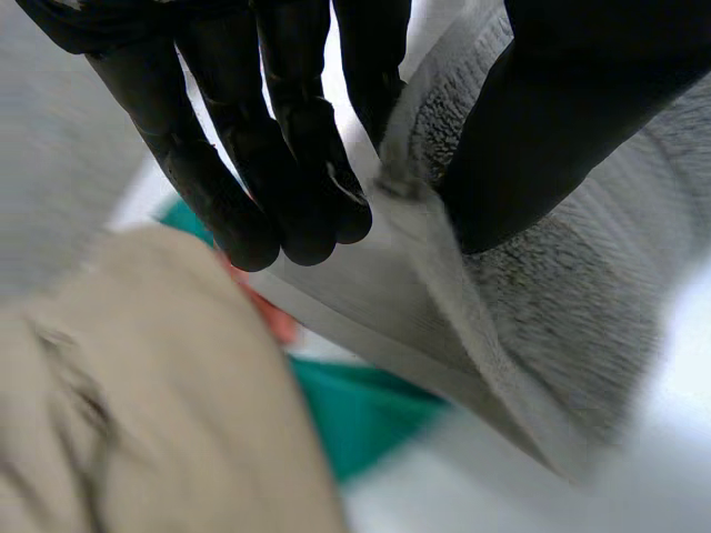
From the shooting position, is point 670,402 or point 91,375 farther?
point 91,375

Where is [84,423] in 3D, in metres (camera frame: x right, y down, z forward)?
(-0.173, 0.098, 0.276)

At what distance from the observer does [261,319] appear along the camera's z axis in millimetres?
305

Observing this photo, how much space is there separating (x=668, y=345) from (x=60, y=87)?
0.67 m

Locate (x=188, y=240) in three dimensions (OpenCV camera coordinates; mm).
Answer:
(-138, -24, 356)

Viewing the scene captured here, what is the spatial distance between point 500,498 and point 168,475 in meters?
0.19

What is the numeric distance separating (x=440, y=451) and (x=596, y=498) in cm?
7.0

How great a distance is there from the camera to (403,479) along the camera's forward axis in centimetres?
22.5

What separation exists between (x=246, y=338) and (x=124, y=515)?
0.12 m

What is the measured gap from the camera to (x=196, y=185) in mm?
115

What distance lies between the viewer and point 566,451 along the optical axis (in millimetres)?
193

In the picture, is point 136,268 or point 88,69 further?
point 88,69

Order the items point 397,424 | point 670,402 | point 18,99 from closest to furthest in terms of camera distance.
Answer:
point 670,402, point 397,424, point 18,99

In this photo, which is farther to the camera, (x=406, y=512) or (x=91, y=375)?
(x=91, y=375)

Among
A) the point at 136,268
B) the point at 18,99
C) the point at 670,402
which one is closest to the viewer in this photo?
the point at 670,402

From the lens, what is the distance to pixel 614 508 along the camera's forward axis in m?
0.18

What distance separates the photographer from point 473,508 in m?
0.20

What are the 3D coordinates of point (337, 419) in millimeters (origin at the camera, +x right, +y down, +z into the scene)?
(-11, 86, 252)

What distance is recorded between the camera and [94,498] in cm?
26.4

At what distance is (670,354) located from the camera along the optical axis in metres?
0.18

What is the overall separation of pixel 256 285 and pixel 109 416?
12.9 cm

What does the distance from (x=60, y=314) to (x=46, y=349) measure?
0.088ft

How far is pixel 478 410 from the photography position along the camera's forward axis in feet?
0.73
